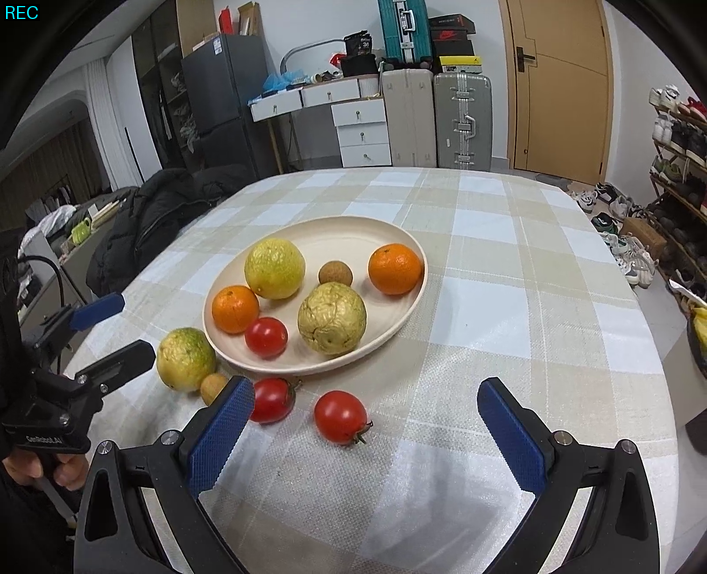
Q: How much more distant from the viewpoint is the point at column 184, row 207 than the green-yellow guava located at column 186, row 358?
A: 20.2 in.
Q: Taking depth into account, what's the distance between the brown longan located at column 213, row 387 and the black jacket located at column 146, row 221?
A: 29.0 in.
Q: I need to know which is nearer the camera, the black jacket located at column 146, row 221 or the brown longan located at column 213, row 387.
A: The brown longan.
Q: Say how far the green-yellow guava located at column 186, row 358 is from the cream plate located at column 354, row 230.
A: 8.5 in.
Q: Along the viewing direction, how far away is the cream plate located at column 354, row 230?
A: 11.7 in.
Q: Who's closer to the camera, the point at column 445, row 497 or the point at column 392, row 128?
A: The point at column 445, row 497.
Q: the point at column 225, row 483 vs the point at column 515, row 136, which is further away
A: The point at column 515, row 136.
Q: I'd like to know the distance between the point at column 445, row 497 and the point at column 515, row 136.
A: 101.4 in.
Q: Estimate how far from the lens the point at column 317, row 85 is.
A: 54.8 in.
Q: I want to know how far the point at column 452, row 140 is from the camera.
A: 58.0 in.
